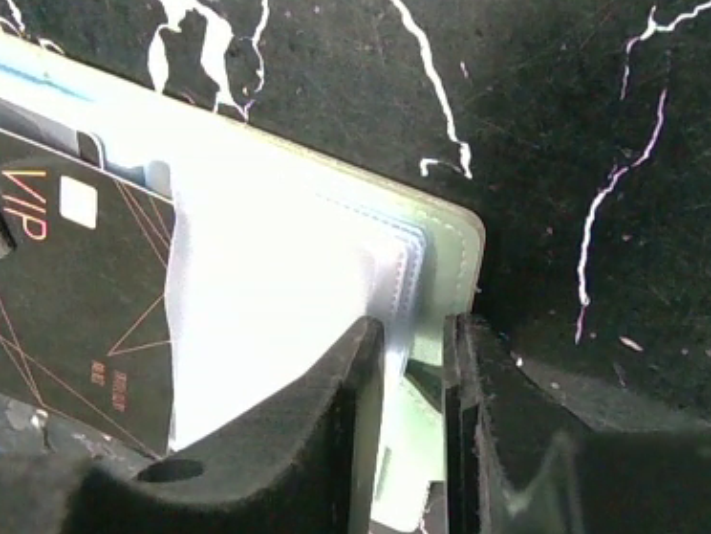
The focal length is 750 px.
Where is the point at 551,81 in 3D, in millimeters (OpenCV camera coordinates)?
(30, -28, 112)

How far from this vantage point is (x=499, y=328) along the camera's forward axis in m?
0.148

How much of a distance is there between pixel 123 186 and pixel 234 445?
3.74 inches

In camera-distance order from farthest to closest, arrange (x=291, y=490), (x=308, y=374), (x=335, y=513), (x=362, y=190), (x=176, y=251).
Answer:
(x=176, y=251) → (x=362, y=190) → (x=308, y=374) → (x=335, y=513) → (x=291, y=490)

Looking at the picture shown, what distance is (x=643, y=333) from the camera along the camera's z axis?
131mm

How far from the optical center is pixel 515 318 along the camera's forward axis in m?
0.145

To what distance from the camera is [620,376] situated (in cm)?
14.0

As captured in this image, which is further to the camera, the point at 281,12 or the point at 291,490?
the point at 281,12

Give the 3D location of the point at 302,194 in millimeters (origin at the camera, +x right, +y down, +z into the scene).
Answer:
(-10, -14, 149)

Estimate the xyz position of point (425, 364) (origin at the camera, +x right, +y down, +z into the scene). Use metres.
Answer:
(0.015, 0.021, 0.160)

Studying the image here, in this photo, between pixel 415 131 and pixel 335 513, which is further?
pixel 415 131

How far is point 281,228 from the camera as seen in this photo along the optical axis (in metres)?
0.155

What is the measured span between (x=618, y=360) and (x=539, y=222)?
0.105ft

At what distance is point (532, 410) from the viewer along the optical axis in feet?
0.304

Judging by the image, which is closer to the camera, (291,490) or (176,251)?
(291,490)

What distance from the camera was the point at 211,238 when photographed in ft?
0.542

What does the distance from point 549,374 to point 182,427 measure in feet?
0.336

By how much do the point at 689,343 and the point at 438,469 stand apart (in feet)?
0.246

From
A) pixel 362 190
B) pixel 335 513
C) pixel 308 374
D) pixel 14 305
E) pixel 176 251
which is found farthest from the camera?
pixel 14 305

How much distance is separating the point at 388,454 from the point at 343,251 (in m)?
0.058

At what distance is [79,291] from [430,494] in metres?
0.100

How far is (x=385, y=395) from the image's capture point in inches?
6.62

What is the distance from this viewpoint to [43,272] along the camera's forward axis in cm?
19.0
